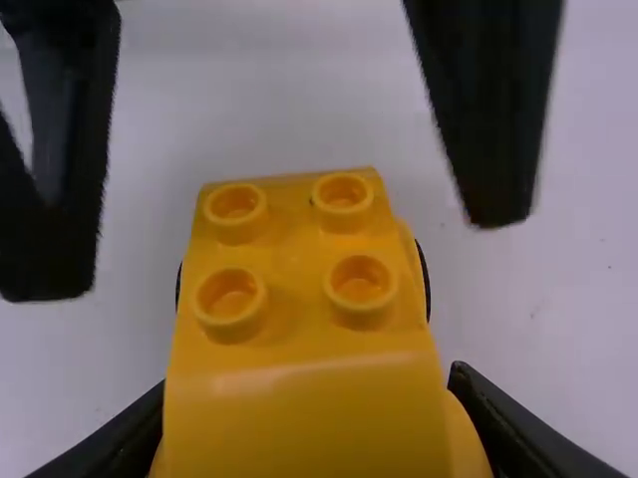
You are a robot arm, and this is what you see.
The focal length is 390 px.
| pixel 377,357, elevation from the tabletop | 0.053 m. |
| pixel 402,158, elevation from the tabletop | 0.000 m. |
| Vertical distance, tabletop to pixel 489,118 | 0.074 m. |
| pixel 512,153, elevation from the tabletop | 0.071 m. |
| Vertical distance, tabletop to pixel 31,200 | 0.066 m. |
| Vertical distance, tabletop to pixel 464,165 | 0.067 m. |
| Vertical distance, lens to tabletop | 0.104 m. |
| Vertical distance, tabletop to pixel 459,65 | 0.079 m. |
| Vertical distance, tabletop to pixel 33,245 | 0.062 m. |
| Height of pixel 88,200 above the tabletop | 0.056 m. |
